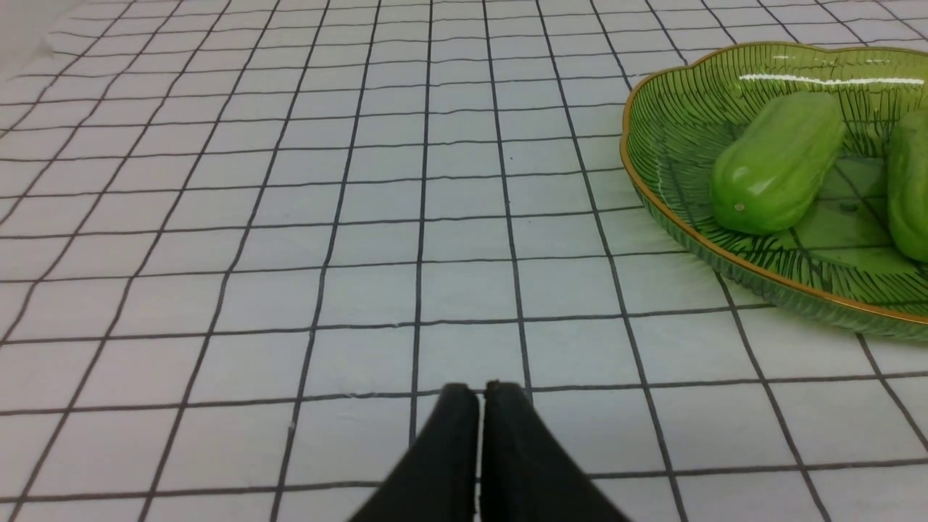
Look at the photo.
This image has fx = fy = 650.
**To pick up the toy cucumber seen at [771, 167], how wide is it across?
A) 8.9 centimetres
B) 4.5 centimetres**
B

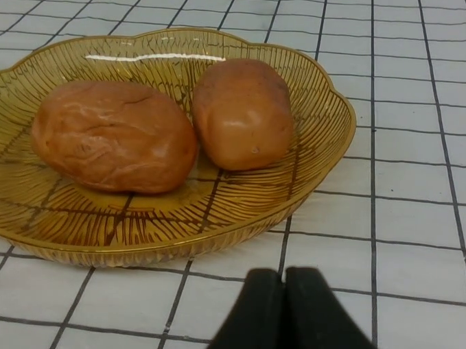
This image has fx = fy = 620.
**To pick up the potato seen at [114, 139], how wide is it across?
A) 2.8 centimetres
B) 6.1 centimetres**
B

